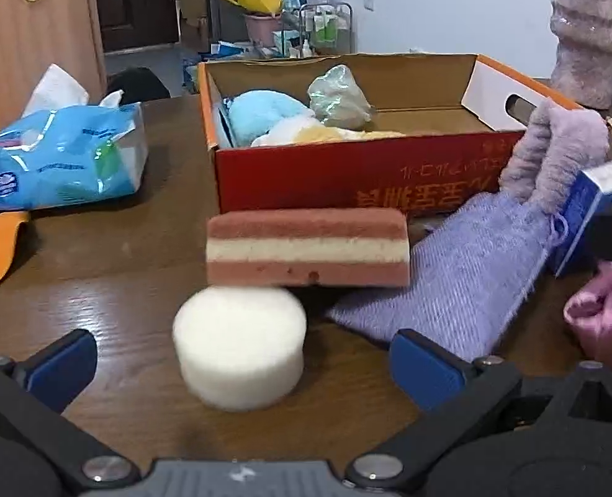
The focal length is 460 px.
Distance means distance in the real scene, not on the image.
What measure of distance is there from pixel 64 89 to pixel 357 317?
290 mm

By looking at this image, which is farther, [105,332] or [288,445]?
[105,332]

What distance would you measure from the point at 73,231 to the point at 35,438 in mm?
287

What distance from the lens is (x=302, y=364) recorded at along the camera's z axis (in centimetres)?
21.8

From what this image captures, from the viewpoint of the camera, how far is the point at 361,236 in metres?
0.219

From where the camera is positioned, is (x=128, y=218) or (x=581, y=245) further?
(x=128, y=218)

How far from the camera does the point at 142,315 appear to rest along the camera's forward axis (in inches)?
9.86

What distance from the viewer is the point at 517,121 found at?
0.442 m

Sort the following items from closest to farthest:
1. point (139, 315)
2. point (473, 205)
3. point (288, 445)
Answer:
1. point (288, 445)
2. point (139, 315)
3. point (473, 205)

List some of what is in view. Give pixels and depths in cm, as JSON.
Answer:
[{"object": "small blue-and-white carton", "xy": [589, 209], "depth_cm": 24.3}, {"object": "red cardboard box", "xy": [347, 172], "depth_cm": 28.4}, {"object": "tissue pack", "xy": [67, 159], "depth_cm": 31.6}, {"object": "white round sponge", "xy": [241, 349], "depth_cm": 19.4}, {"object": "pale green bag", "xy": [337, 97], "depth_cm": 43.1}, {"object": "pink-and-cream layered sponge", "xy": [306, 249], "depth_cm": 22.1}]

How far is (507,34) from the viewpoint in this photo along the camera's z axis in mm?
1027

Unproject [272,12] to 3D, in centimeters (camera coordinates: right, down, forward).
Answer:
(-15.3, -127.3, 228.5)

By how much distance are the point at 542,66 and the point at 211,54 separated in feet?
7.406

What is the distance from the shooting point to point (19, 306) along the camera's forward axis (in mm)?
248

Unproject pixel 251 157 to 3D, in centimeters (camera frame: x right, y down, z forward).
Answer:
(-3.1, -5.3, 26.4)

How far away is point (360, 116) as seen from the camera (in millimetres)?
439

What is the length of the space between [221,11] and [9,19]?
8.825 ft

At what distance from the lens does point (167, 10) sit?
401.3cm
